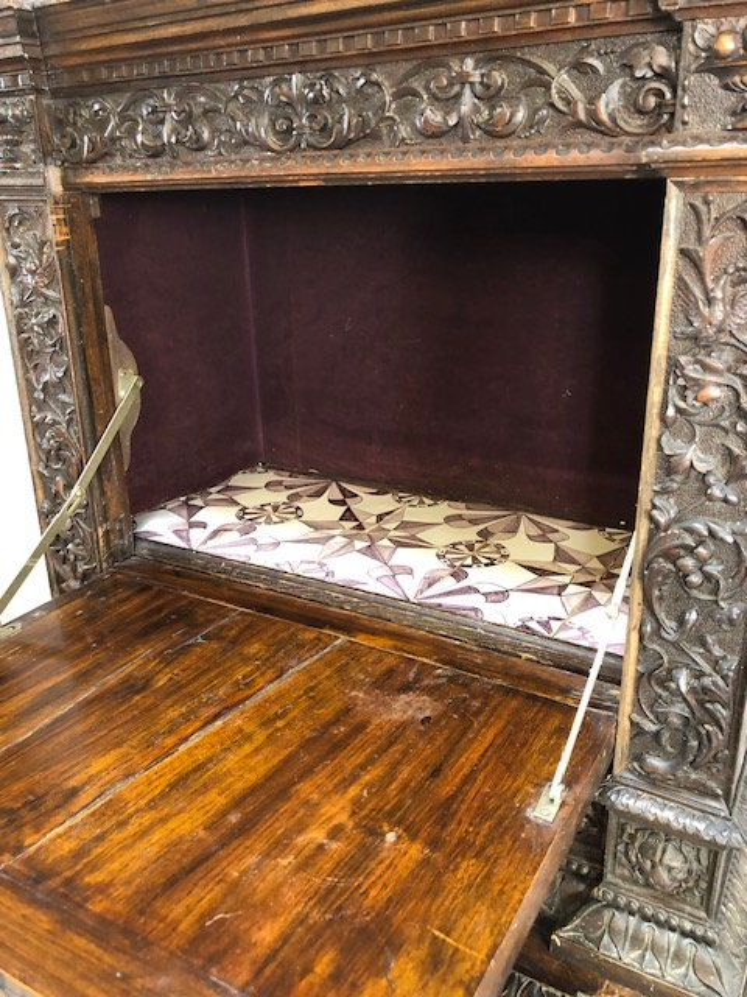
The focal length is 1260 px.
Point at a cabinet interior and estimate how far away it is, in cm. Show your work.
Pixel: (396, 345)
Opposite edges: (115, 317), (648, 368)
Size in pixels = sqrt((648 - 115)^2 + (368 - 317)^2) = 535 px
Real size ≈ 67.0 cm
Depth = focal length * real size / size in pixels = 1260 * 67.0 / 535 = 157.8 cm
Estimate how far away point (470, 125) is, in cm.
102.2
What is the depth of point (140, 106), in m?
1.19
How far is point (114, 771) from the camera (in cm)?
106.2
